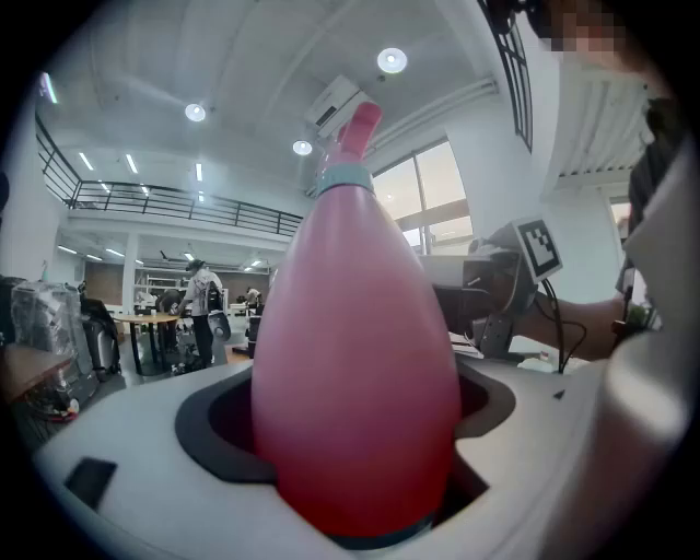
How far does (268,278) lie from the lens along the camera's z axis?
565.5 cm

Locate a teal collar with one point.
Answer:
[346,175]
